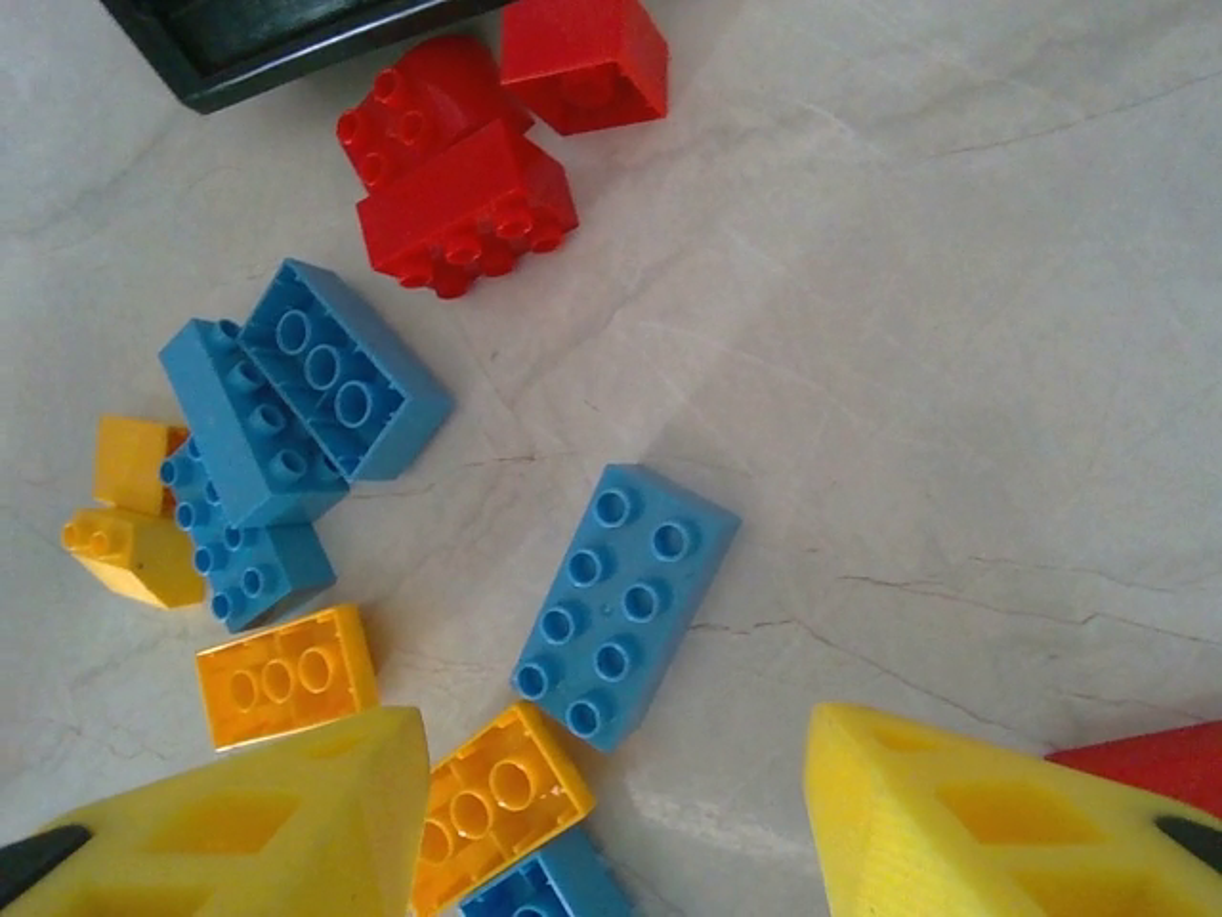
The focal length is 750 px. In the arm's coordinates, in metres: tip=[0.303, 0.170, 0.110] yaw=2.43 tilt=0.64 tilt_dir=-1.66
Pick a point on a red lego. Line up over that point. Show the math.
Red lego: pixel (583, 62)
Spot straight below the gripper: (774, 623)
Offset right in the image: about -0.033 m
Offset up in the image: about 0.130 m
Image right, in the arm's axes = (cos(yaw), sin(yaw)) = (cos(2.43), sin(2.43)) = (-0.757, 0.653)
Image up, in the arm's axes = (-sin(yaw), cos(yaw)) = (-0.653, -0.757)
Move = offset right * image right + offset up * image up = -0.033 * (-0.757, 0.653) + 0.130 * (-0.653, -0.757) = (-0.060, -0.120) m
Goal = tip + move = (0.303, 0.170) + (-0.060, -0.120) = (0.243, 0.050) m
Distance to move = sqrt((-0.060)^2 + (-0.120)^2) = 0.134 m
Lined up to begin with (within 0.02 m)? 0.134 >= 0.02, so no
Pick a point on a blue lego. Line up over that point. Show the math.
Blue lego: pixel (652, 543)
Spot straight below the gripper: (774, 623)
Offset right in the image: about -0.022 m
Offset up in the image: about 0.021 m
Image right, in the arm's axes = (cos(yaw), sin(yaw)) = (cos(2.43), sin(2.43)) = (-0.757, 0.653)
Image up, in the arm's axes = (-sin(yaw), cos(yaw)) = (-0.653, -0.757)
Move = offset right * image right + offset up * image up = -0.022 * (-0.757, 0.653) + 0.021 * (-0.653, -0.757) = (0.003, -0.030) m
Goal = tip + move = (0.303, 0.170) + (0.003, -0.030) = (0.306, 0.140) m
Distance to move = sqrt(0.003^2 + (-0.030)^2) = 0.030 m
Lined up to begin with (within 0.02 m)? 0.030 >= 0.02, so no
